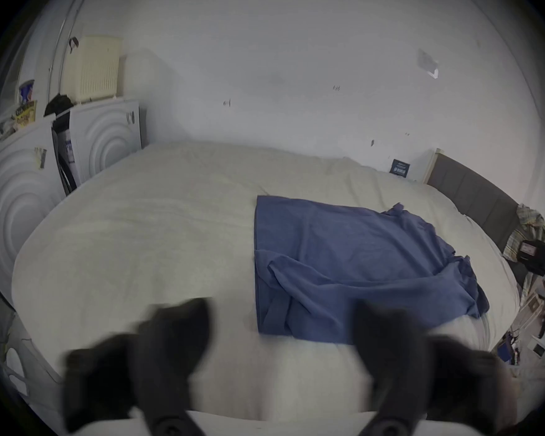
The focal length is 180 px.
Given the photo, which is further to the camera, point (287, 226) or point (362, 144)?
point (362, 144)

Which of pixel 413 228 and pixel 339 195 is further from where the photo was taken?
pixel 339 195

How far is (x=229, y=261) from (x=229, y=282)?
43 millimetres

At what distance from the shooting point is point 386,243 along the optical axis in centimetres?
37.7

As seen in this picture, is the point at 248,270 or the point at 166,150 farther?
the point at 166,150

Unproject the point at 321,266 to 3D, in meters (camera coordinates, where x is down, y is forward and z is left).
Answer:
(0.088, 0.306, -0.088)

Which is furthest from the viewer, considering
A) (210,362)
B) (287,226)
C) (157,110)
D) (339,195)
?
(157,110)

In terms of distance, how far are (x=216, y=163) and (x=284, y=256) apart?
1.662ft

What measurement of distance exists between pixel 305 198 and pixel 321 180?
193 millimetres

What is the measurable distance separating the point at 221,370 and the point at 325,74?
1.277m

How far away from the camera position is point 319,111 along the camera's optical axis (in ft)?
3.060

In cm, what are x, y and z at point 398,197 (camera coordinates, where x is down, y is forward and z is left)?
(-9.4, 66.4, -56.8)

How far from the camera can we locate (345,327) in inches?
8.35

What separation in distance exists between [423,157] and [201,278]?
1.620 m

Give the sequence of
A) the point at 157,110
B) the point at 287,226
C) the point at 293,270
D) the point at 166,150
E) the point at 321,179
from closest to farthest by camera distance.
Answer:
the point at 293,270
the point at 287,226
the point at 321,179
the point at 166,150
the point at 157,110

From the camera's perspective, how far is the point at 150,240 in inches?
11.72

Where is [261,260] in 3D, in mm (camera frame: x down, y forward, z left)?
(73, 298, 19)

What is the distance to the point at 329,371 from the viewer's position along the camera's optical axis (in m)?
0.164

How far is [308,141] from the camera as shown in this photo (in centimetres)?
104.4

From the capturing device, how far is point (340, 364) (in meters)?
0.170

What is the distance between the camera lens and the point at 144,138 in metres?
1.032

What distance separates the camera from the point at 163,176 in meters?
0.511

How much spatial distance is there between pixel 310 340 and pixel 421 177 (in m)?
1.582
